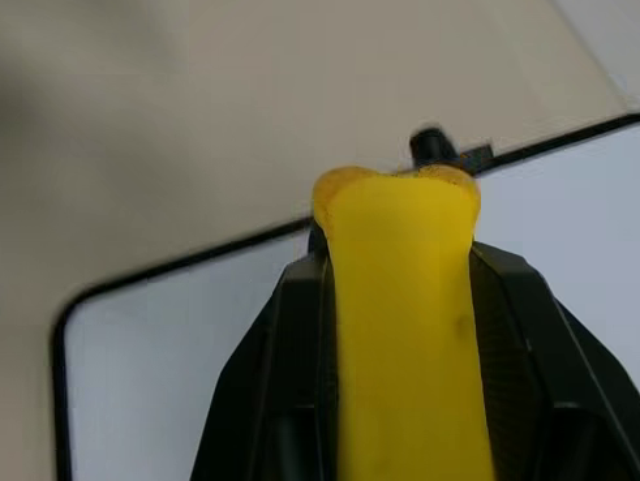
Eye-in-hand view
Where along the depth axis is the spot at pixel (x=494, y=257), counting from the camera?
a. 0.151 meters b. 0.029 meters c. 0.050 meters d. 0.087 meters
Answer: d.
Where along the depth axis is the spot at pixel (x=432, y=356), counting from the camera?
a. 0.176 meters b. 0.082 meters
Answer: b.
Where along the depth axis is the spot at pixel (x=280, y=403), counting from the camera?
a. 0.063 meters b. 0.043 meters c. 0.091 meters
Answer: a.
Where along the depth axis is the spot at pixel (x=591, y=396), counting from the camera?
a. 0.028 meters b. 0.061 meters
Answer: b.
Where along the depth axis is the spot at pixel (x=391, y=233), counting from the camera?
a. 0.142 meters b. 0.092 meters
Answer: b.
